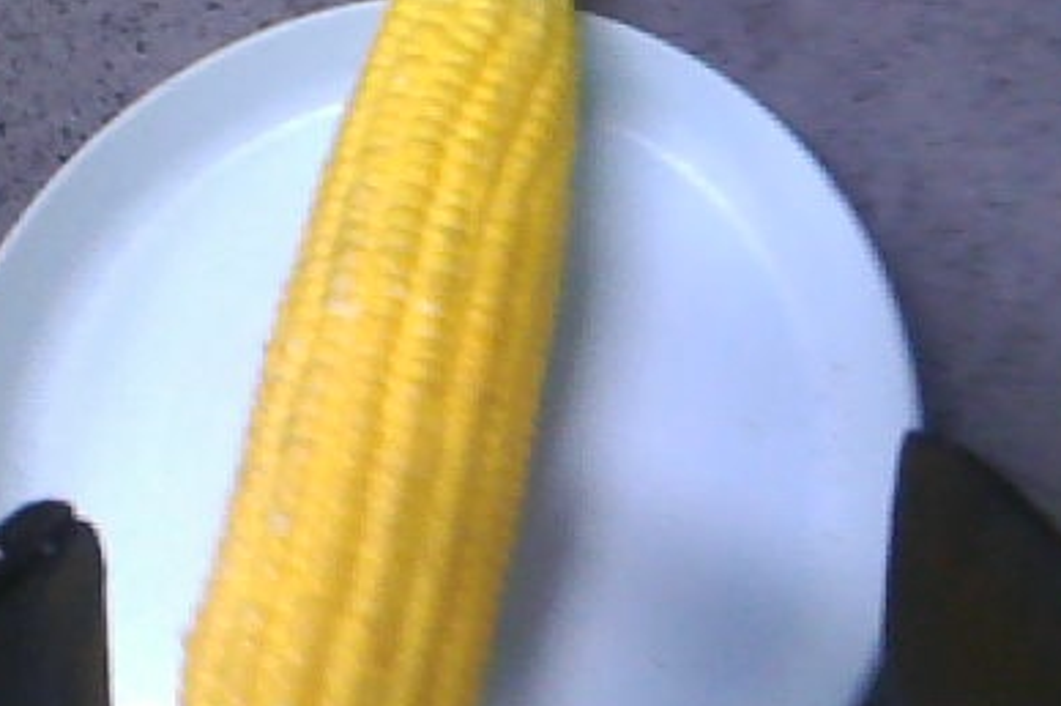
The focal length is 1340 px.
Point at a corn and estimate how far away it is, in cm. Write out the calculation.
Pixel: (337, 647)
Opposite edges: (283, 305), (541, 377)
Apparent span = √((541 − 283)² + (377 − 305)²) = 268 px
True span ≈ 4.5 cm
Depth = focal length × true span ÷ apparent span = 1340 × 4.5 ÷ 268 = 22.5 cm
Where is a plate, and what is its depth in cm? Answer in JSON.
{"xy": [690, 628], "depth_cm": 24.1}
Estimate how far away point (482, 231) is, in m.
0.224
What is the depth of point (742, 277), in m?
0.258
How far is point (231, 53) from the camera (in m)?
0.276
